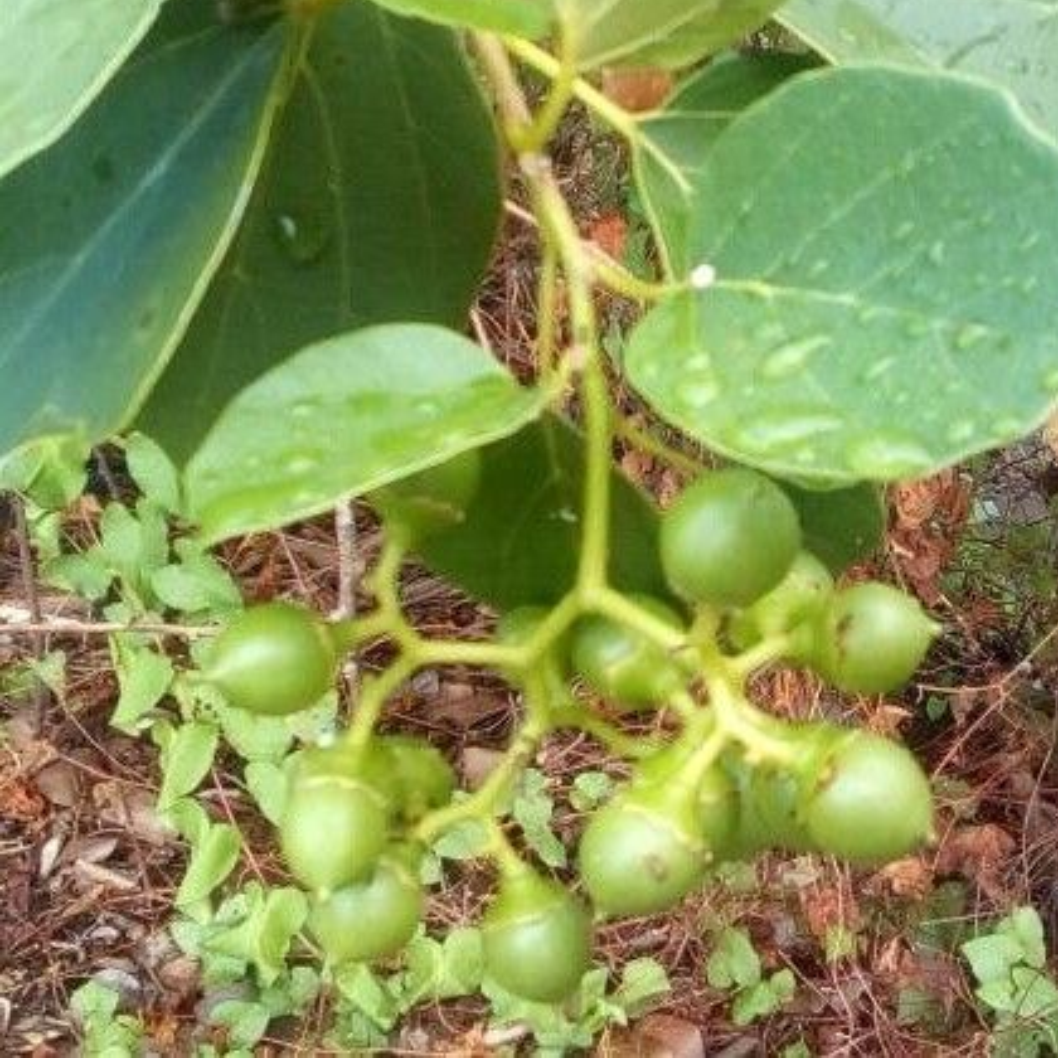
Measure the straight-line distance from the large green leaf @ <877, 280> to the unripe green fruit @ <729, 537>. [centimetres] Roughly is fine. Tell me briefly. -> About 3 cm, straight-line.
Along the viewing direction, how far away is the fruit cluster @ <615, 673>? [centimetres] Roughly is fine. Tell me briefly. -> About 32 cm.
What's the distance to the large green leaf @ <877, 280> from the camera position? [centimetres] Roughly is fine. Tell me briefly. -> Maybe 31 cm.
Estimate depth: the unripe green fruit @ <729, 537>. [centimetres] Roughly is fine. Tell me briefly. -> The depth is 32 cm.
